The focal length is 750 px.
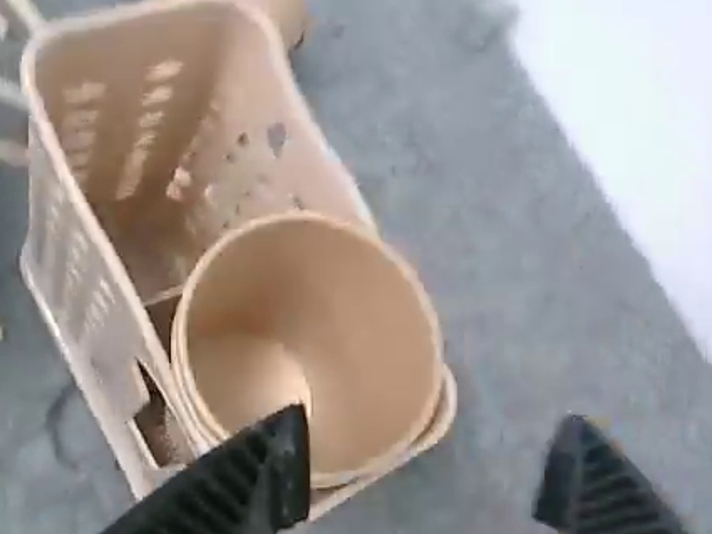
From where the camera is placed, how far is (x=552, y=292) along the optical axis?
470mm

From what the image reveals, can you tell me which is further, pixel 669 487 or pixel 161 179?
pixel 669 487

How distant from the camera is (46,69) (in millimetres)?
218

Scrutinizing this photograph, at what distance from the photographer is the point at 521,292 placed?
45.9 cm

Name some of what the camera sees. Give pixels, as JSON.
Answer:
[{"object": "basket", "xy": [91, 195]}]

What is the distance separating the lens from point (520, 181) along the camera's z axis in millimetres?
489

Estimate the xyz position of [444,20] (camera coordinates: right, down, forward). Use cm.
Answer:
(5.8, -16.1, 50.6)

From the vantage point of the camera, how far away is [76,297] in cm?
26.3

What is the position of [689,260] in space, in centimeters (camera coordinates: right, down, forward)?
(22.2, -0.4, 50.1)

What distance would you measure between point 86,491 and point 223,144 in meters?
0.160

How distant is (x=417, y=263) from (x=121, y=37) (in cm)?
24.3

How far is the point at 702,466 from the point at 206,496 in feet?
1.483

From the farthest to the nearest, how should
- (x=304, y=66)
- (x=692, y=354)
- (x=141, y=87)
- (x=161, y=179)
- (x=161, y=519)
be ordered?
(x=692, y=354), (x=304, y=66), (x=161, y=179), (x=141, y=87), (x=161, y=519)

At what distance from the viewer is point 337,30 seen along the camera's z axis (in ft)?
1.524

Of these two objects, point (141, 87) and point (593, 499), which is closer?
point (593, 499)

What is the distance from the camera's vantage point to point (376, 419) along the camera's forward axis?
0.240 m

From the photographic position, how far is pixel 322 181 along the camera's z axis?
24.0cm

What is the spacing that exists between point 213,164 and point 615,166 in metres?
0.315
